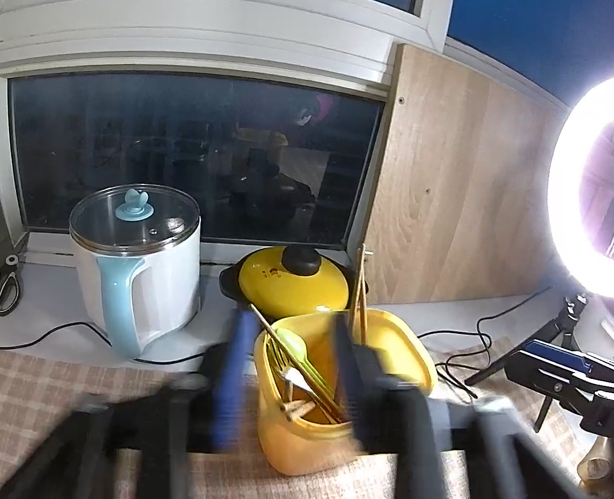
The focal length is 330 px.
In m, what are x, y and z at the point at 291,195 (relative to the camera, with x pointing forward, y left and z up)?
(0.557, 0.027, 0.092)

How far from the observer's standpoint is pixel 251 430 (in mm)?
313

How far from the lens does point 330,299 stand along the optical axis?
0.402 m

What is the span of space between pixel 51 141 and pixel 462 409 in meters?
0.598

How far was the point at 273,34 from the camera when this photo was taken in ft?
1.142

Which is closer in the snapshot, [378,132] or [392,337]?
[392,337]

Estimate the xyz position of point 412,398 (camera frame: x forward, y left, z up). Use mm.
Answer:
(72, -26, -37)

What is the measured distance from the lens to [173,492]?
0.045 metres

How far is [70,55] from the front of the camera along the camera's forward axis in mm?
292

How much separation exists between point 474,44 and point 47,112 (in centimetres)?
74.2

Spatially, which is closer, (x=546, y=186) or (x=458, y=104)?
(x=458, y=104)

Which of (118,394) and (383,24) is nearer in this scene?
(118,394)

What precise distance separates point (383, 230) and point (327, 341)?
23.7 cm

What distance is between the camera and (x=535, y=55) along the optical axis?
1.564 ft

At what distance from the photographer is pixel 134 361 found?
0.345m

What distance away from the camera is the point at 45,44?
26.4cm

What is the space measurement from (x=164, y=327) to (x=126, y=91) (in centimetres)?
34.3

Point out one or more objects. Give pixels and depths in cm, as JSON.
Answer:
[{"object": "pot", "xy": [294, 281], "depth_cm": 39.3}]
